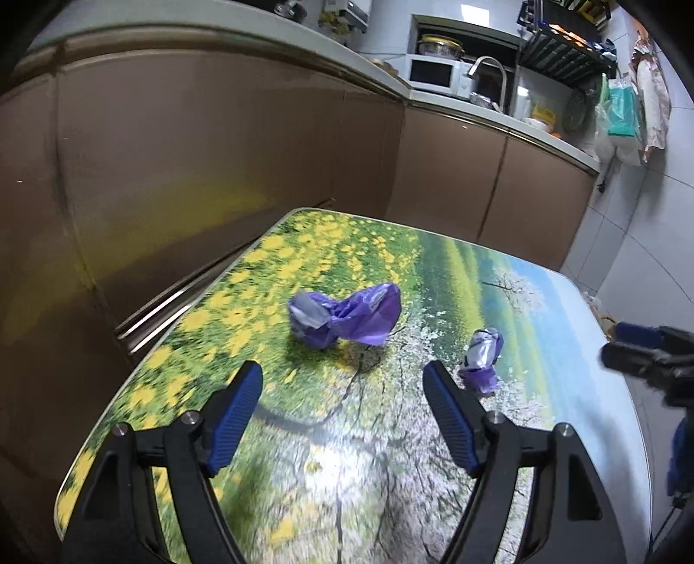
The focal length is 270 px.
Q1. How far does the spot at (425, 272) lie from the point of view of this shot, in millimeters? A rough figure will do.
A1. 349 millimetres

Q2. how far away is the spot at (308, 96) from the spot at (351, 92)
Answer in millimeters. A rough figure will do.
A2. 186 millimetres

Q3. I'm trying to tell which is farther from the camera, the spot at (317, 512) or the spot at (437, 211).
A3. the spot at (437, 211)

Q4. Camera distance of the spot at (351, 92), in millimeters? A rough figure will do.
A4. 507 millimetres

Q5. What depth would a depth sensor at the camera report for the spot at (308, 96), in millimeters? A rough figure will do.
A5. 391 millimetres

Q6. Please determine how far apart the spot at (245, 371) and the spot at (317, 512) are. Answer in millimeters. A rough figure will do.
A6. 108 millimetres

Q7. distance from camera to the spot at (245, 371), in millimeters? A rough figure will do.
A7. 100 millimetres

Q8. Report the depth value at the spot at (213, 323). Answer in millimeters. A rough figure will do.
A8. 238 millimetres

